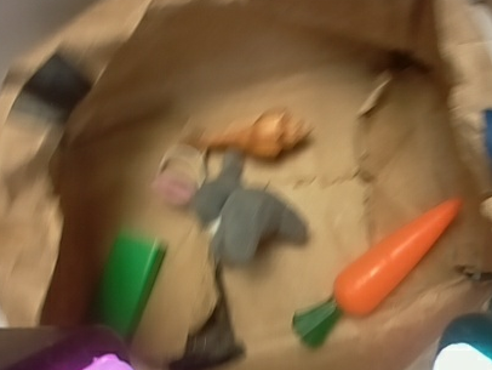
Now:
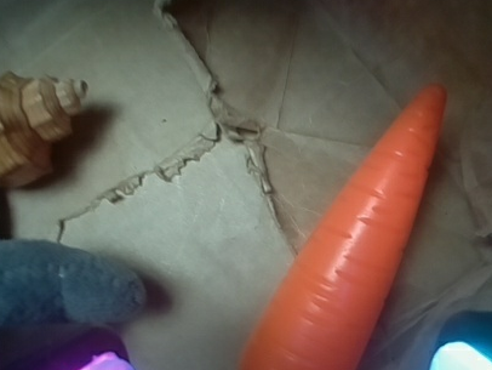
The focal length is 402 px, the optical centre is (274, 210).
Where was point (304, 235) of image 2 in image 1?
[377, 236]
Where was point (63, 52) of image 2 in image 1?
[294, 101]
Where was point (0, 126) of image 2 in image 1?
[278, 136]
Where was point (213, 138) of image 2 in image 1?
[352, 175]
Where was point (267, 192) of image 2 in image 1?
[367, 211]
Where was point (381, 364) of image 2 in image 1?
[390, 304]
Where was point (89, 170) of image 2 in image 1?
[288, 164]
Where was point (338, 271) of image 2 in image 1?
[395, 252]
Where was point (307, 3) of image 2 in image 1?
[418, 130]
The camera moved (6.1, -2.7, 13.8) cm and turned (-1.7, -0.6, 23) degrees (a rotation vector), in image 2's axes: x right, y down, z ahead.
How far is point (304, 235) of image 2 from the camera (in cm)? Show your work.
Match in image 1: (377, 236)
Lens distortion: small
With the camera's turn undone = (377, 236) rotated by (1.7, 0.6, -23) degrees = (381, 181)
Disparity in x = 381 − 304 = 77 px
Pixels from centre = 381 − 274 = 107 px
Depth = (focal length × move right − pixels from centre × move ahead) / disparity = (402 × 6.1 − 107 × 13.8) / 77 = (2452.2 − 1476.6) / 77 = 975.6 / 77 = 12.7 cm
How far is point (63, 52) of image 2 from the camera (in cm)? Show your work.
Match in image 1: (294, 101)
Lens distortion: too large to triangulate
Depth by eye ≈ 14.2 cm
